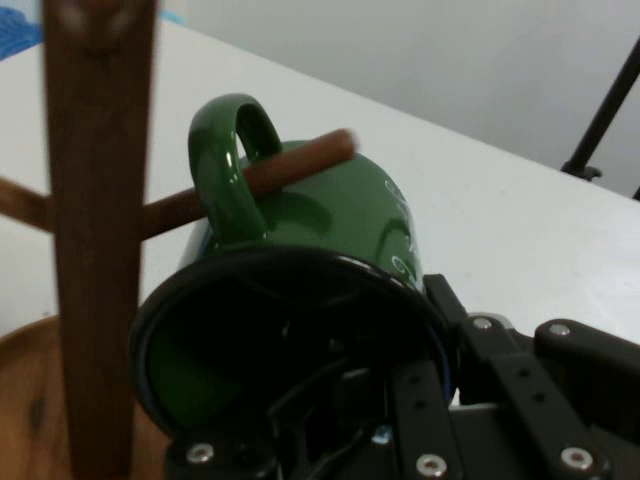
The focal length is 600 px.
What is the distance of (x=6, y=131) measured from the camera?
0.412 m

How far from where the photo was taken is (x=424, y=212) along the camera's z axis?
452mm

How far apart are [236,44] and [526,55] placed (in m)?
0.436

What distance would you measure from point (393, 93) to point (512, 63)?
178 millimetres

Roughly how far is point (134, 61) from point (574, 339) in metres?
0.114

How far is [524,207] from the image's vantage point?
489 millimetres

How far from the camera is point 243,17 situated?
0.926 m

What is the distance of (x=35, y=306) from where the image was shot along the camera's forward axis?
31.2cm

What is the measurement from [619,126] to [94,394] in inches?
34.06

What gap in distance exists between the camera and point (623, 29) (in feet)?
2.620

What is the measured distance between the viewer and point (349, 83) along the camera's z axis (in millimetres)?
950

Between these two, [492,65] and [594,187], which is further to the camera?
[492,65]

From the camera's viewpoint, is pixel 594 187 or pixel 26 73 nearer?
pixel 26 73

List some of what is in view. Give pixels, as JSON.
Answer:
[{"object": "mug", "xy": [351, 209]}]

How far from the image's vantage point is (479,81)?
0.894 m

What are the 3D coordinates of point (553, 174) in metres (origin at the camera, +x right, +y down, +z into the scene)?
(0.205, -0.057, 0.537)

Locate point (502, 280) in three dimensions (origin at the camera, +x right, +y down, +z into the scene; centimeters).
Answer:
(12.4, 2.8, 41.4)

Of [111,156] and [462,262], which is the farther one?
[462,262]
